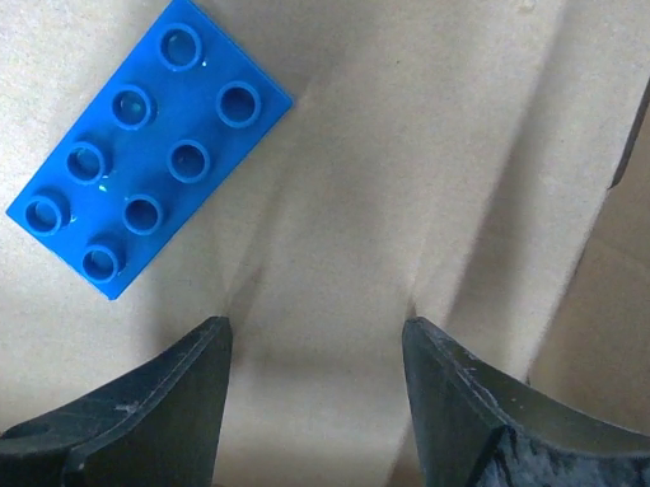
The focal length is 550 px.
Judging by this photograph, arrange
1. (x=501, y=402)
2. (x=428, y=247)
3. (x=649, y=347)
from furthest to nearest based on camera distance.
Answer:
(x=428, y=247) → (x=649, y=347) → (x=501, y=402)

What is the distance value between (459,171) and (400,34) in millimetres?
36

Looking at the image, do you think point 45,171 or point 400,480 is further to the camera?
point 400,480

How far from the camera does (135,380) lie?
0.096m

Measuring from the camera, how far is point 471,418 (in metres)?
0.084

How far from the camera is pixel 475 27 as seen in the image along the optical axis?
130 mm

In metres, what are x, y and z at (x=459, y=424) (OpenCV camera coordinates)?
(0.022, 0.030, 0.091)

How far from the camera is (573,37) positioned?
13.0cm

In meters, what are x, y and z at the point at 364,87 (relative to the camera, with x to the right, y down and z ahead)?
(0.009, -0.038, 0.134)

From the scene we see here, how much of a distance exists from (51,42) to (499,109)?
0.109 metres

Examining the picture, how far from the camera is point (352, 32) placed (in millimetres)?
131

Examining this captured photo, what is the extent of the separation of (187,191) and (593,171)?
0.100 m

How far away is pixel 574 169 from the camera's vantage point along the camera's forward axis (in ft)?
0.454

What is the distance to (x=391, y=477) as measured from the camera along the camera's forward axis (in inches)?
6.47

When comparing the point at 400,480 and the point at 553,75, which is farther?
the point at 400,480

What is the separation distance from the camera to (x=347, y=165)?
0.139 metres

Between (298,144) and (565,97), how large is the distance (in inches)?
2.58

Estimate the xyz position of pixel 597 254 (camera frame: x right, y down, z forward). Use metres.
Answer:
(0.070, 0.003, 0.141)

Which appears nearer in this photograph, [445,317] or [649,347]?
[649,347]

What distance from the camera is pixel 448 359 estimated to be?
10.9cm

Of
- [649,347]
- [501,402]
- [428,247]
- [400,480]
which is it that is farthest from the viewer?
[400,480]

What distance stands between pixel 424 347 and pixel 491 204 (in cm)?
4.4

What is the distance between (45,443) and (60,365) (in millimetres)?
101
